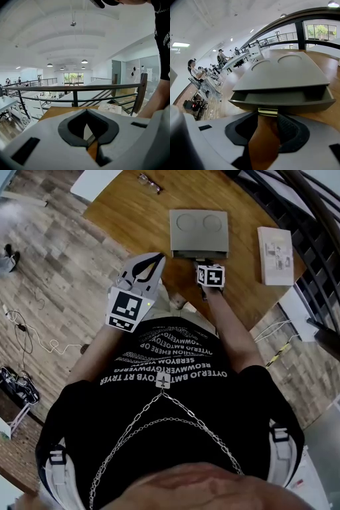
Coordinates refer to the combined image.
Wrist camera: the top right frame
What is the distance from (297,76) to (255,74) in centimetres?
12.3

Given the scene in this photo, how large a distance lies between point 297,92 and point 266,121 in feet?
0.324

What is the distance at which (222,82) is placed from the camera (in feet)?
10.698

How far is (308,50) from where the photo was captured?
0.712 ft

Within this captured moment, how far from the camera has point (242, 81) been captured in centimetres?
18.3

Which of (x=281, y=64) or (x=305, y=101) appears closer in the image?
(x=305, y=101)

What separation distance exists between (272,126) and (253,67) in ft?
0.712

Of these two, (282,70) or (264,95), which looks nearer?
(282,70)

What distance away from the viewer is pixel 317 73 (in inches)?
2.56

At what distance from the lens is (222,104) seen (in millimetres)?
248

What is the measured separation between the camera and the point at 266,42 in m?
4.493

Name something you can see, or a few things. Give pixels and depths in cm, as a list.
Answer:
- small brass handle [267,111]: 9.8 cm

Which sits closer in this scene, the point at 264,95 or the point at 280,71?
the point at 280,71

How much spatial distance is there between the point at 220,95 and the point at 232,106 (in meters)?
2.520

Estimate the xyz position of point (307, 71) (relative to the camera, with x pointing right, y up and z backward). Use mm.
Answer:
(111, 31, -83)

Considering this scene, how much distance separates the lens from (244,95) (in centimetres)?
19.3

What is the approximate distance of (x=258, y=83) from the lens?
0.441 feet

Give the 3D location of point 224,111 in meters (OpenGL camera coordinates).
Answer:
(-0.128, -0.106, -0.208)
